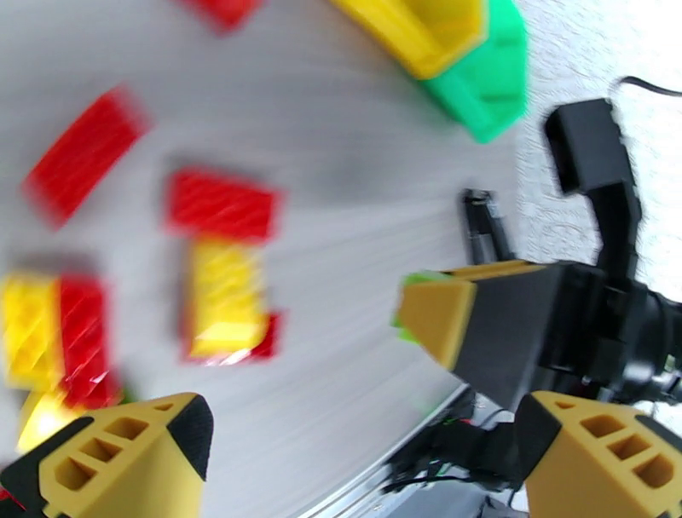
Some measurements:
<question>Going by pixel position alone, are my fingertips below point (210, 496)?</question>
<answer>No</answer>
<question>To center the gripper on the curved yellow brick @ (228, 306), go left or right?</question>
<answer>Left</answer>
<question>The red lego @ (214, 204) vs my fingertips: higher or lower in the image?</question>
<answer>Higher</answer>
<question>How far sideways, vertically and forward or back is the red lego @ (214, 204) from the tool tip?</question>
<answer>7.2 cm left; 2.7 cm up; 10.7 cm forward</answer>
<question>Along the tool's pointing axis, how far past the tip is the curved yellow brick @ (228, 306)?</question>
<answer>7.8 cm</answer>
